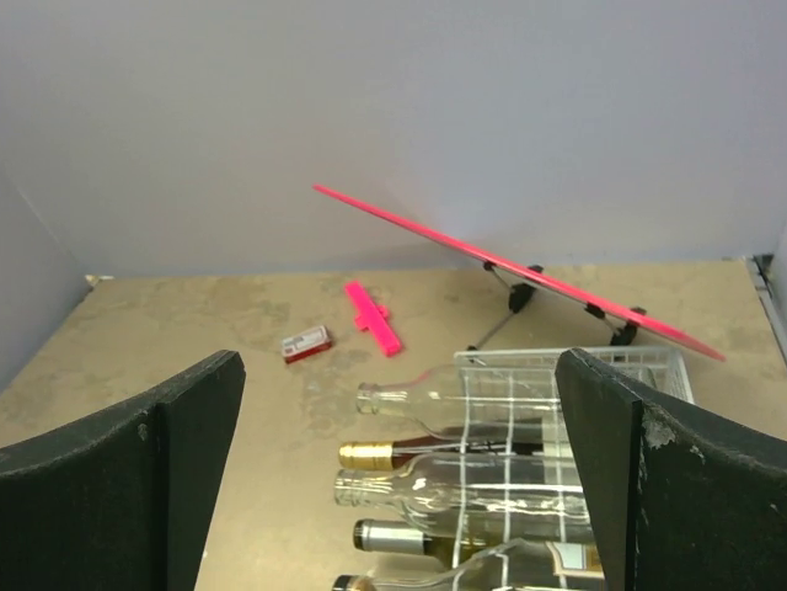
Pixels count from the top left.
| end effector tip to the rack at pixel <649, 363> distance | 40.3 cm. |
